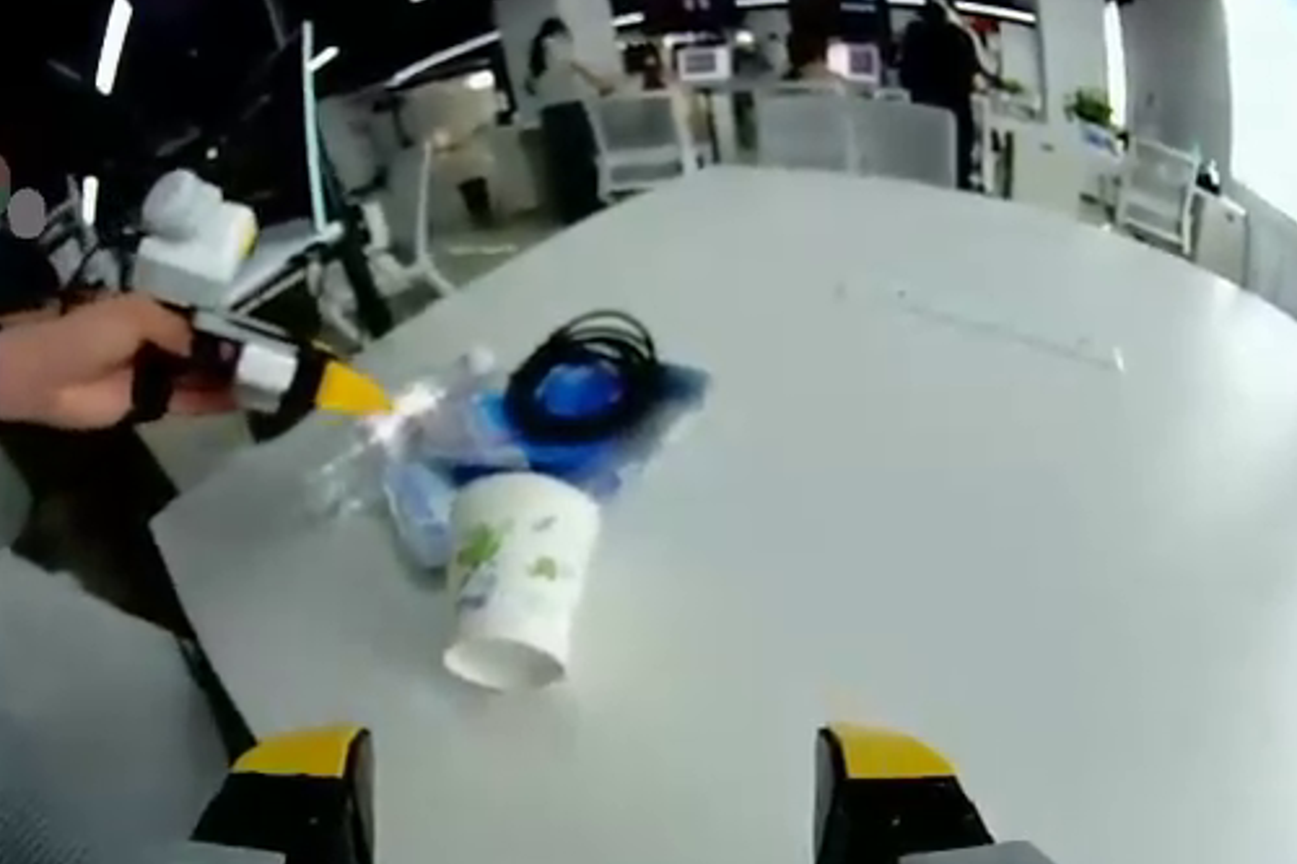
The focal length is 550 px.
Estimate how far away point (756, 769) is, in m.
0.19
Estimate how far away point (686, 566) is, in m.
0.27
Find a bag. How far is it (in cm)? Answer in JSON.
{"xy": [587, 465], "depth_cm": 32.0}
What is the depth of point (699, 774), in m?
0.19
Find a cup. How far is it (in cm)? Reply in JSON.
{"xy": [512, 577], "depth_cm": 21.9}
